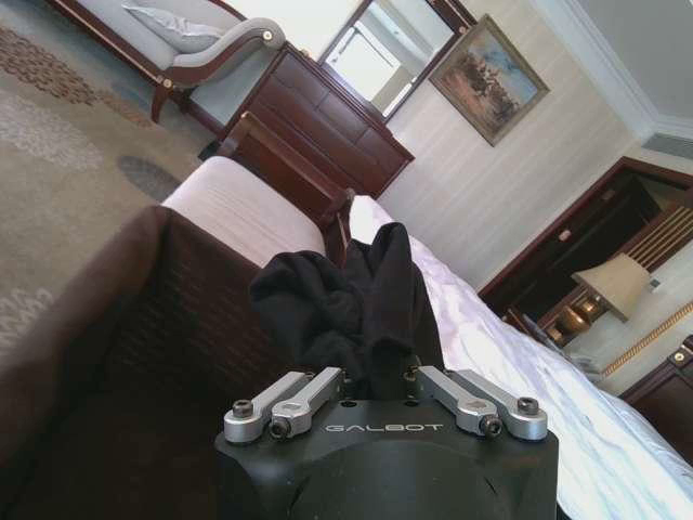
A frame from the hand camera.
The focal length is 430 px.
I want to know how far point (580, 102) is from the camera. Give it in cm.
about 347.8 cm
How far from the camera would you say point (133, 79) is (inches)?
about 108.9 in
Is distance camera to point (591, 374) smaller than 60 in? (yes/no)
no
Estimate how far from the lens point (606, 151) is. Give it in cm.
about 367.4 cm
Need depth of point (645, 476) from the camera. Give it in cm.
about 129.6 cm
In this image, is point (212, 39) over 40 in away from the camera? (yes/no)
yes
